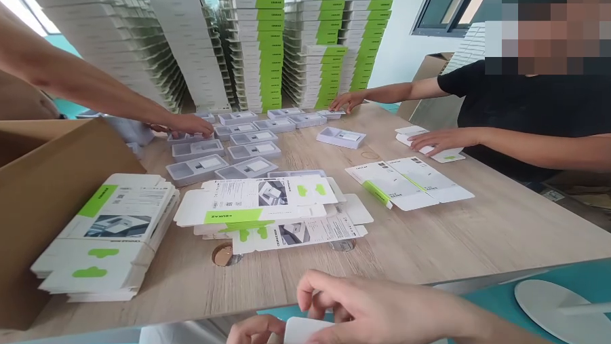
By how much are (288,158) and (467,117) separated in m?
0.755

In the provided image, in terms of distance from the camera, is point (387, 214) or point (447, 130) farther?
point (447, 130)

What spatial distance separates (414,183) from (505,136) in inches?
11.71

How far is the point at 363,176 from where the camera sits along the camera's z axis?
517mm

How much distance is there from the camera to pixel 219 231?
338mm

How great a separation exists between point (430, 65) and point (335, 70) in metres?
1.733

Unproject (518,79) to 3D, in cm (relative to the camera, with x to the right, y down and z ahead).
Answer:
(59.5, -34.4, 70.4)

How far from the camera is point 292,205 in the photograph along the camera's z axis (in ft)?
1.108

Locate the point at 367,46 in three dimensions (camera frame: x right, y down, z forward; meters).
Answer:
(0.235, -0.657, 0.930)

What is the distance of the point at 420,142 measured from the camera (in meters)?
0.670

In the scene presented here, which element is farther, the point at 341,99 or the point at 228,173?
the point at 341,99

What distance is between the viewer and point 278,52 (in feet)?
2.510

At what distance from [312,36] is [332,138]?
569 mm

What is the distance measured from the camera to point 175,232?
0.356 m

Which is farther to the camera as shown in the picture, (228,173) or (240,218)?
(228,173)

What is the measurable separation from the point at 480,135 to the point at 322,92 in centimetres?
59.8

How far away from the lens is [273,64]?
31.12 inches

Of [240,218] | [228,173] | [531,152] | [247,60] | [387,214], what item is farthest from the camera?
[247,60]

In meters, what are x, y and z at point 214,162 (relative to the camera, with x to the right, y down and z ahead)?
(-0.242, -0.030, 0.531)

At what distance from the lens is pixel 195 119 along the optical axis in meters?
0.557

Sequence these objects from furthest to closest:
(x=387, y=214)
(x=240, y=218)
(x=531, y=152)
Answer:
1. (x=531, y=152)
2. (x=387, y=214)
3. (x=240, y=218)

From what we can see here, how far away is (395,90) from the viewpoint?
0.938 meters

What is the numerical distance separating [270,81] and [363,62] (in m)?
0.428
